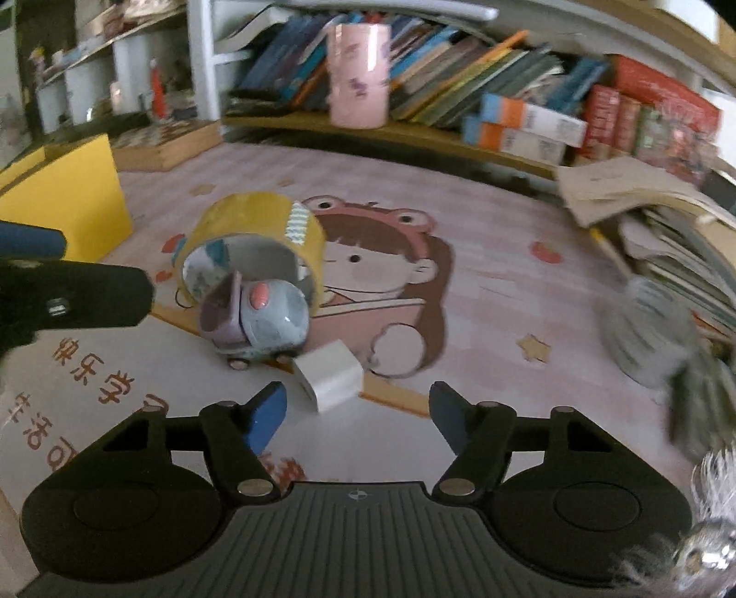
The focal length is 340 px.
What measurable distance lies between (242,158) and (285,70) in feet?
0.67

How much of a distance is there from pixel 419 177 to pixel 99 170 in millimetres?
376

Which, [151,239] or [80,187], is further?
[151,239]

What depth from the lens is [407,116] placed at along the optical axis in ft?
1.59

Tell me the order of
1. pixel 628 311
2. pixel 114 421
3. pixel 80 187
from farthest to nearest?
pixel 80 187 → pixel 628 311 → pixel 114 421

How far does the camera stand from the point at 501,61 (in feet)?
1.21

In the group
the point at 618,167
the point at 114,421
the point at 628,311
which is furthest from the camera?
the point at 618,167

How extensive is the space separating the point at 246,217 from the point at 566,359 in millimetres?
225

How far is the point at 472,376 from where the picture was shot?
19.7 centimetres

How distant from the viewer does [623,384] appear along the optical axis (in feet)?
0.61

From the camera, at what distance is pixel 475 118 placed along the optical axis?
40.2 cm

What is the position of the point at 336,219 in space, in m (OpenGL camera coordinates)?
(-0.018, 0.085, -0.330)

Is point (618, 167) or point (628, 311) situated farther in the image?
point (618, 167)

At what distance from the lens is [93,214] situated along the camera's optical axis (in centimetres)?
25.8

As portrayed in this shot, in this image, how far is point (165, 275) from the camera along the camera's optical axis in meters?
0.26

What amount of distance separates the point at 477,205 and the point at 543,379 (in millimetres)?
236

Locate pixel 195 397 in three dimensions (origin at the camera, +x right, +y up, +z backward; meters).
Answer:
(-0.093, -0.053, -0.181)

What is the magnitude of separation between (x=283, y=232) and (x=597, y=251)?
0.34 metres

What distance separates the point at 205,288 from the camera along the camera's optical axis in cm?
19.9

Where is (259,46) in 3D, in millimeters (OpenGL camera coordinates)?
(-181, 495, -498)

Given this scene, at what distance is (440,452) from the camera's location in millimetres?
163

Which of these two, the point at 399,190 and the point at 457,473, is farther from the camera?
the point at 399,190

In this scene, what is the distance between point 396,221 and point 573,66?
1.270ft
